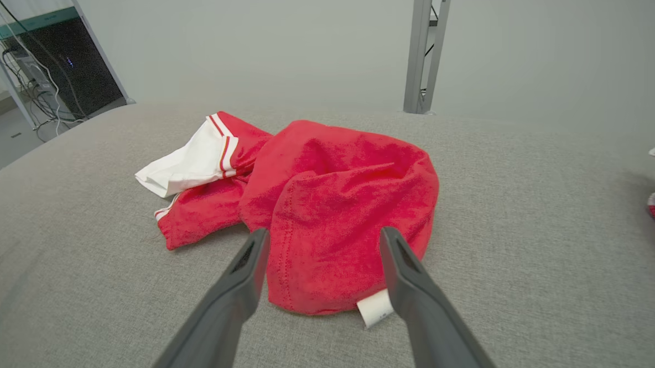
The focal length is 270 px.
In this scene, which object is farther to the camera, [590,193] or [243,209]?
[590,193]

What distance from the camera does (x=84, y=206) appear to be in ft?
0.986

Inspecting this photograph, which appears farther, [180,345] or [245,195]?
[245,195]

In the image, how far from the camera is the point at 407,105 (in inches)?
28.03

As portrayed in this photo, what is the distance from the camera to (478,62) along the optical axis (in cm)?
61.0

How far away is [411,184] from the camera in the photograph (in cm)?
19.7

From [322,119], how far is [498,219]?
277 mm

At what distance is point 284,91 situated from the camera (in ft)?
2.599

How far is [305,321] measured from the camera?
0.601 ft

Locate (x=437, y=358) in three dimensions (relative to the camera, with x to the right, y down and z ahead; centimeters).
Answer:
(2.5, 3.9, 5.8)

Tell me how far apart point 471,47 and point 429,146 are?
39.6 centimetres

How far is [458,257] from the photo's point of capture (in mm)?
210

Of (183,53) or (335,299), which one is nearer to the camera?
(335,299)

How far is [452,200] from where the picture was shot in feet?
0.852

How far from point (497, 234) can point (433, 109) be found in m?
0.538

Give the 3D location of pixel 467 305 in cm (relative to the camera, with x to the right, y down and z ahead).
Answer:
(9.7, 8.4, 18.2)

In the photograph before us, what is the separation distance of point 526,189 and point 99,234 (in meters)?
0.429
